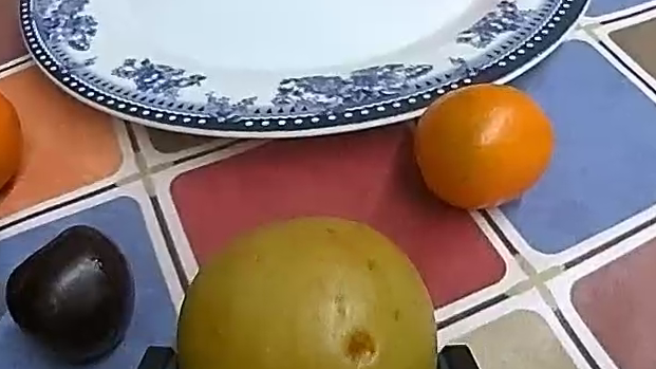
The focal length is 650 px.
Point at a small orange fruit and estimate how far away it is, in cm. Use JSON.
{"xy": [487, 139], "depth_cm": 14.9}
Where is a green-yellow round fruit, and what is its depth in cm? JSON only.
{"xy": [305, 325], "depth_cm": 10.0}
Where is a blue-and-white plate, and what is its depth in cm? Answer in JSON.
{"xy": [329, 19], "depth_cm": 21.5}
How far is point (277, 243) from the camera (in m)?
0.111
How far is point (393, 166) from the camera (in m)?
0.177
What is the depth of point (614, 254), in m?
0.153
